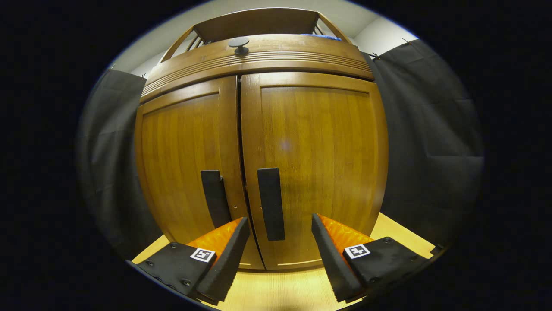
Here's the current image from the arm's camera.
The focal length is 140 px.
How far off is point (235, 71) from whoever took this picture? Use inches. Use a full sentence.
Point (235, 71) appears at a camera distance of 7.9 inches.
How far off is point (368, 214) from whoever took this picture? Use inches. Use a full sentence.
Point (368, 214) appears at a camera distance of 9.3 inches.
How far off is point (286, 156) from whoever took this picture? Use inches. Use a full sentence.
Point (286, 156) appears at a camera distance of 8.6 inches.
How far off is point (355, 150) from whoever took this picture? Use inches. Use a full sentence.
Point (355, 150) appears at a camera distance of 8.6 inches.
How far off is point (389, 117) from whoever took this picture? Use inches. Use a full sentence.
Point (389, 117) appears at a camera distance of 27.6 inches.
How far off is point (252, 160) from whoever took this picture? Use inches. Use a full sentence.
Point (252, 160) appears at a camera distance of 8.6 inches.
